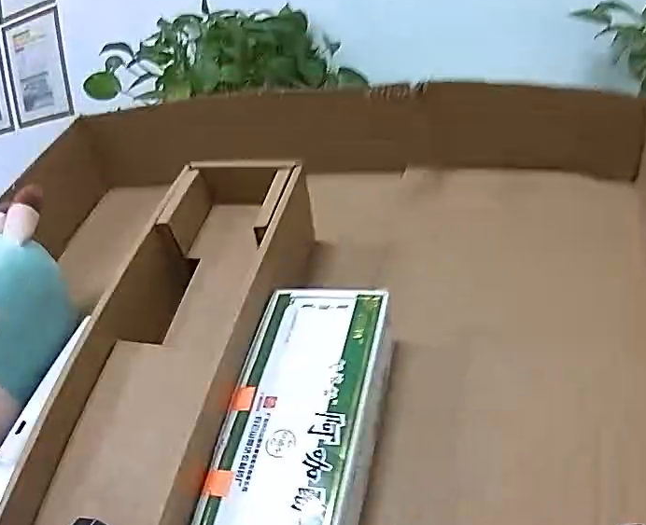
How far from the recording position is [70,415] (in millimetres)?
247

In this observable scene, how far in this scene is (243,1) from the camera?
3.909ft

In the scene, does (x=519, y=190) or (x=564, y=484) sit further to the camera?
(x=519, y=190)

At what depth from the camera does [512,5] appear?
3.345 feet

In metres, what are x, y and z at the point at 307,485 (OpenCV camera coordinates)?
(-0.006, 0.086, 0.209)

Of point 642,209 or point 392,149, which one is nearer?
point 642,209

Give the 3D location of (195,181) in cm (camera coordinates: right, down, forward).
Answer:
(-7.9, -5.2, 35.1)

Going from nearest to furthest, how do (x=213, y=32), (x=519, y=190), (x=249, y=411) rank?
1. (x=249, y=411)
2. (x=519, y=190)
3. (x=213, y=32)

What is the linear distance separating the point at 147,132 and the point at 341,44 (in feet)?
2.704

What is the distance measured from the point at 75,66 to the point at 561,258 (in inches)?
57.14

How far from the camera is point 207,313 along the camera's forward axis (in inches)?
11.83

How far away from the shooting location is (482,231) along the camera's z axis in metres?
0.345

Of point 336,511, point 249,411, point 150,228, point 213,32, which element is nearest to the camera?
point 336,511

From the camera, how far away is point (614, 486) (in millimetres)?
208

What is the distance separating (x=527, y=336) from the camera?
0.278 metres

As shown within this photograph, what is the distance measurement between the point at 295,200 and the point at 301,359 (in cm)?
10.7

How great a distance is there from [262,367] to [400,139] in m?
0.213

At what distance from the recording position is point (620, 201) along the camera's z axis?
1.133ft

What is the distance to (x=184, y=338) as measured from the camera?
0.959 ft

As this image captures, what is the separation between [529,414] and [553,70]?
99.6 cm

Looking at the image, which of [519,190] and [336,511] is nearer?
[336,511]

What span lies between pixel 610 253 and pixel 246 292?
214 mm

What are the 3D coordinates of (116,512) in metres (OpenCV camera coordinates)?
(-0.088, 0.101, 0.212)
